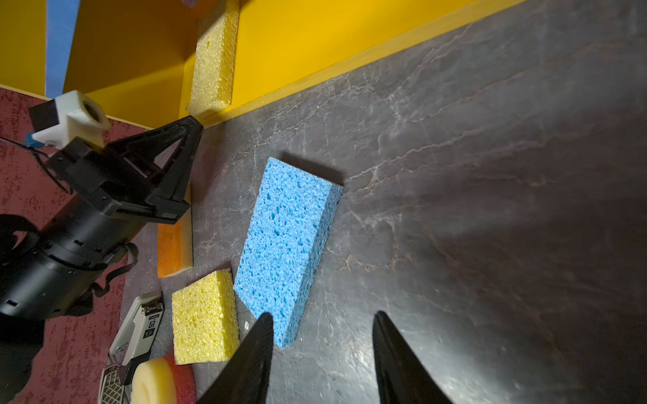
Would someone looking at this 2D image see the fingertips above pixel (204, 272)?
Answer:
no
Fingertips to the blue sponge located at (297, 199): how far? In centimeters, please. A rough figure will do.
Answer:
9 centimeters
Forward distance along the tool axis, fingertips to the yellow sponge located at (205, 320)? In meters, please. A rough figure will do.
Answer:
0.09 meters
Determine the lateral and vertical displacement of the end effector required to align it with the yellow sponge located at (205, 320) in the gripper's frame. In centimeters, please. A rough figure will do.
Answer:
12 centimeters to the left; 12 centimeters down
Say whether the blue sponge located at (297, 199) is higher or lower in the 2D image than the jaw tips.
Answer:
higher
